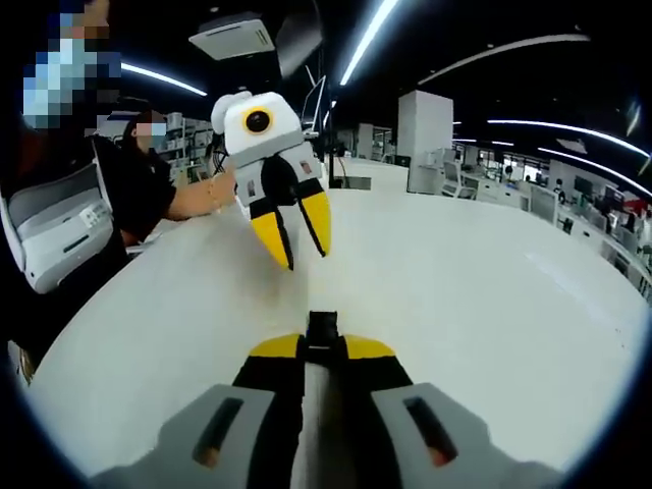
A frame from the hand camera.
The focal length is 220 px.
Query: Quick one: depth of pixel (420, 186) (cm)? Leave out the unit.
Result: 446.1
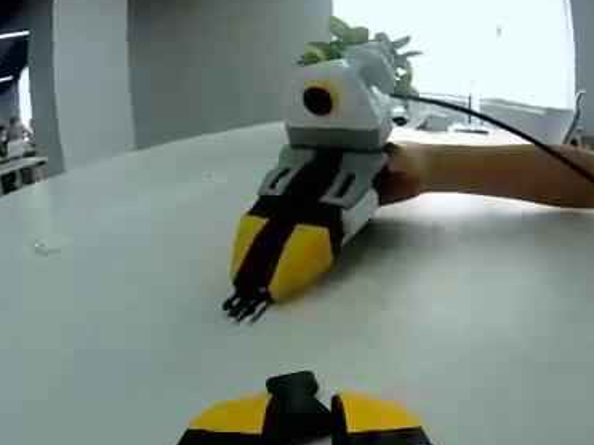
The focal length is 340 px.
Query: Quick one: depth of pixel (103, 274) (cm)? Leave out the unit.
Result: 24.3
